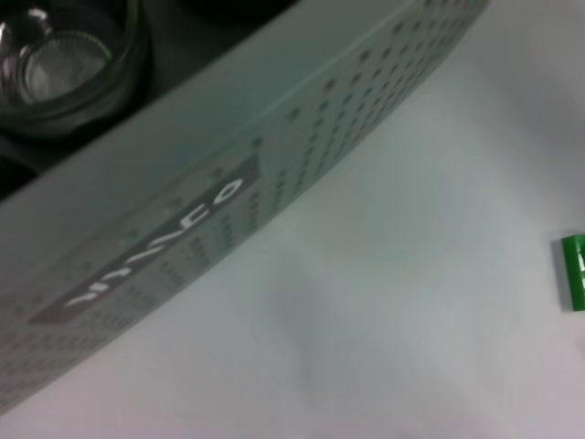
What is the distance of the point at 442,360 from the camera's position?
22.6 cm

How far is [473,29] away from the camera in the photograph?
0.261 metres

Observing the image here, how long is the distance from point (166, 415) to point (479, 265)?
0.140 m

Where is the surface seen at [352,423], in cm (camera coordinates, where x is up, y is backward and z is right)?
(-7.8, -21.7, 2.6)

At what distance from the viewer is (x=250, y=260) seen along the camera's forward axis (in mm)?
228

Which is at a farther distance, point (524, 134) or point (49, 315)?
point (524, 134)

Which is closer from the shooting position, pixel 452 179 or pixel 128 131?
pixel 128 131

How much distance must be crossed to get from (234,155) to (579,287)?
0.610 feet

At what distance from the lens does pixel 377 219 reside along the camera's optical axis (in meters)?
0.237

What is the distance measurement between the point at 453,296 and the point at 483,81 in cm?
10.0

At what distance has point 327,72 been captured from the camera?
0.107 metres

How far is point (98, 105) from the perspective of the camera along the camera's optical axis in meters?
0.195

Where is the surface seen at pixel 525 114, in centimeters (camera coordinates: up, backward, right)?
(4.9, -25.4, 10.8)

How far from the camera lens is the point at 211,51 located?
0.784 ft

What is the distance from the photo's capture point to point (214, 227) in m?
0.149

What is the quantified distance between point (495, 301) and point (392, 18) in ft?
0.518
